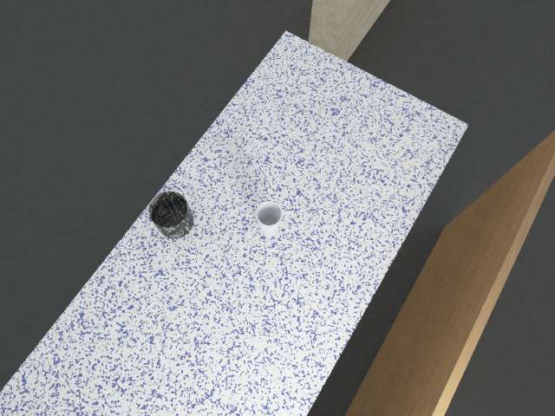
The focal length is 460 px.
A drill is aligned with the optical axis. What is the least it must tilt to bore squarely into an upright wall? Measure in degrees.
69
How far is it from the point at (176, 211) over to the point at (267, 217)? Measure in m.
0.249
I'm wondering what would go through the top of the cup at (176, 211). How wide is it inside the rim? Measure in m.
0.094
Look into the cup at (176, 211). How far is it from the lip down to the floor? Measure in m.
0.087
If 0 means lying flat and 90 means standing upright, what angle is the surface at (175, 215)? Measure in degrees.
0
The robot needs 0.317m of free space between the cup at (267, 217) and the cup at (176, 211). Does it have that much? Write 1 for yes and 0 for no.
0
